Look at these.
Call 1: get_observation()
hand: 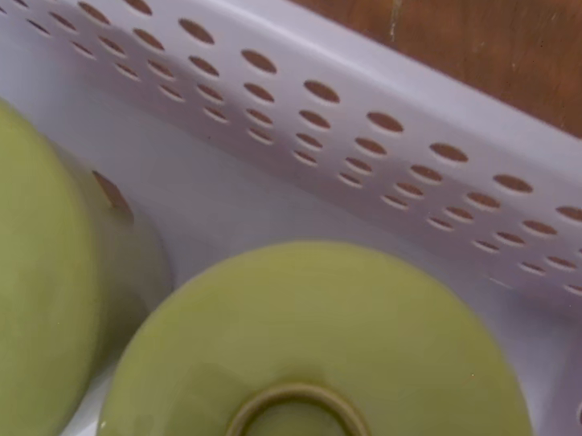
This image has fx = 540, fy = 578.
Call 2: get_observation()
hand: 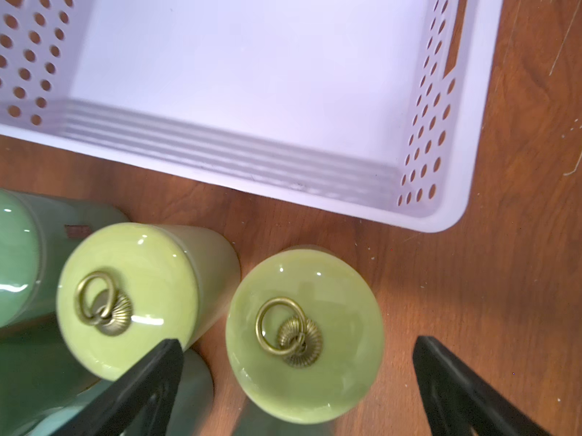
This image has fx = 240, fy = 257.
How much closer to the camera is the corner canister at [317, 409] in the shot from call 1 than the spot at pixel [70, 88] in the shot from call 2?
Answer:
153 millimeters
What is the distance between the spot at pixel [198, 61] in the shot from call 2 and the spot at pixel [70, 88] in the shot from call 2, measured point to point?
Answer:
around 124 millimeters
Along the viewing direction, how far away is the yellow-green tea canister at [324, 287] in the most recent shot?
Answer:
around 116 millimeters
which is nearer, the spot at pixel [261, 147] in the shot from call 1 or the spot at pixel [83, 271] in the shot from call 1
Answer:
the spot at pixel [83, 271] in the shot from call 1
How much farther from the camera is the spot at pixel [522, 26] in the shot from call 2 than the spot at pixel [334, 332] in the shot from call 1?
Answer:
110 millimeters
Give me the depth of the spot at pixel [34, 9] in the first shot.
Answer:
around 156 millimeters
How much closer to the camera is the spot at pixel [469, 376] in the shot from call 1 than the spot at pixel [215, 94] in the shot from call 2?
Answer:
133 millimeters
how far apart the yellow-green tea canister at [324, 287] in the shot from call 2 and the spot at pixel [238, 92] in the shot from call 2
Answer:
around 180 millimeters
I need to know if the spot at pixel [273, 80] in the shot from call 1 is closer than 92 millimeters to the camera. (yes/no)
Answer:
no
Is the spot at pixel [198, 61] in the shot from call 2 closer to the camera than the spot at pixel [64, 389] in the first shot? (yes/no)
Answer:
no
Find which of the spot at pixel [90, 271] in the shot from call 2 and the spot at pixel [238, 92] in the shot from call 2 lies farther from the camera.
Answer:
the spot at pixel [238, 92] in the shot from call 2
